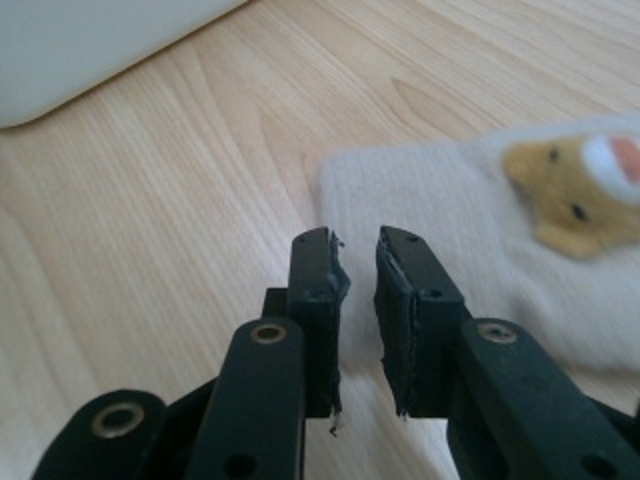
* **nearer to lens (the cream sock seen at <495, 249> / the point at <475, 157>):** the cream sock seen at <495, 249>
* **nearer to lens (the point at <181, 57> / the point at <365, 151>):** the point at <365, 151>
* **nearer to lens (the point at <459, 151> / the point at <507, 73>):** the point at <459, 151>
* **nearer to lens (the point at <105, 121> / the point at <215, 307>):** the point at <215, 307>
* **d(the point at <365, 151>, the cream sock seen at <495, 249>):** 67 millimetres
